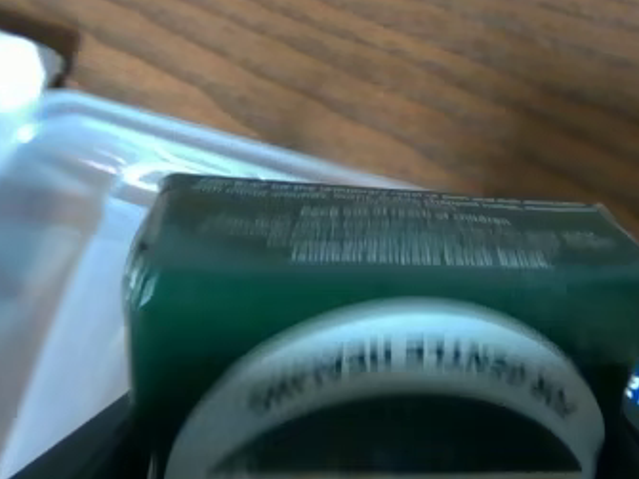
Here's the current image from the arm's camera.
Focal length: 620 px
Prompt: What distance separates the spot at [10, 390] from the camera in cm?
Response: 24.6

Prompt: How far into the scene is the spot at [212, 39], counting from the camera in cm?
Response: 23.4

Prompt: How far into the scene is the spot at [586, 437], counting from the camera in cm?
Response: 7.8

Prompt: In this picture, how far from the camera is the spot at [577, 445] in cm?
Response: 7.8

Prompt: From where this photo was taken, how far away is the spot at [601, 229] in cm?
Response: 8.2

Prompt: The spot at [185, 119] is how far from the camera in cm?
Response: 23.4

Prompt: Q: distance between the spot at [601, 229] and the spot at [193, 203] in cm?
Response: 5.5

